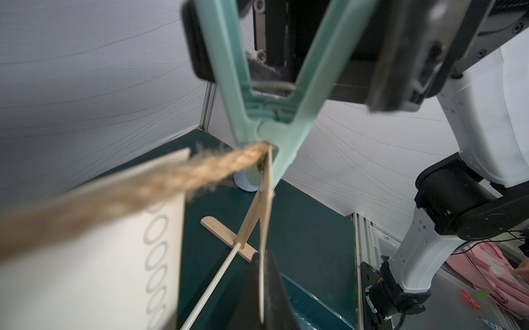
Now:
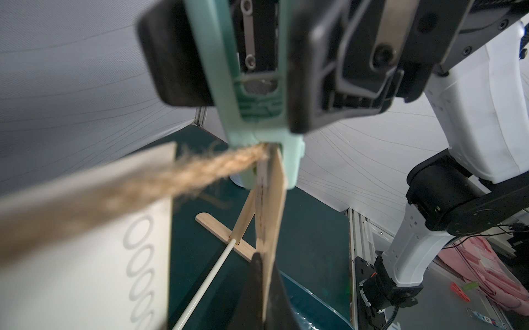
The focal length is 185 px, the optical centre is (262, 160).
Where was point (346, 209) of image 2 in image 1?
[351, 214]
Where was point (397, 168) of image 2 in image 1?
[404, 172]
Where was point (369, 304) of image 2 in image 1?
[376, 311]
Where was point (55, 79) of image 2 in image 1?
[68, 86]
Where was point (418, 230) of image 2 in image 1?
[427, 234]
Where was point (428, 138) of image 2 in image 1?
[436, 142]
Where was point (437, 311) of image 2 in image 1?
[446, 319]
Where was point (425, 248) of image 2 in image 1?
[434, 253]
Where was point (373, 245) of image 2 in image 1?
[378, 250]
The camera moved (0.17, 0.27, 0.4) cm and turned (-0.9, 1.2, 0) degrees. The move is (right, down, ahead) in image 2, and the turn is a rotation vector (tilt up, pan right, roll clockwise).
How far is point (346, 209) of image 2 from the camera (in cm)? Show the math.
In image 1: (351, 214)
Lens distortion: small
Without the rotation = (351, 214) rotated by (0.9, -1.2, 0) degrees = (346, 210)
Shift in y = 210 - 209 = 1 px, too small to triangulate
Estimated depth ≈ 75.9 cm
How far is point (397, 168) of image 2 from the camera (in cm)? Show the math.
In image 1: (404, 172)
Lens distortion: small
Without the rotation = (404, 172) rotated by (0.9, -1.2, 0) degrees = (398, 169)
Shift in x = 398 - 397 = 1 px, too small to triangulate
Estimated depth ≈ 62.0 cm
